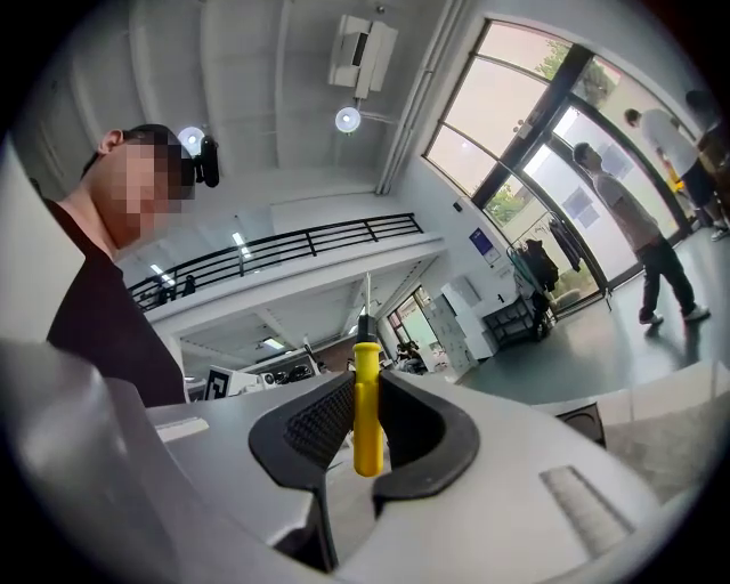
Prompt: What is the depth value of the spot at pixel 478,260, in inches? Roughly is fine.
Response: Roughly 114 inches

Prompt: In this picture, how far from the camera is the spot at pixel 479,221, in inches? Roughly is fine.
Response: Roughly 104 inches

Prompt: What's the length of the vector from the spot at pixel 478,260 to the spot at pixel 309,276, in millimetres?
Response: Roughly 3010 millimetres

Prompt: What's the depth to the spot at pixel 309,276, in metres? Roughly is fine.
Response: Roughly 2.50 metres

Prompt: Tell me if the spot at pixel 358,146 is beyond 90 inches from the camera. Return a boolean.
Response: True

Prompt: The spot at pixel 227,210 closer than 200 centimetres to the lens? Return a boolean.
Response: False

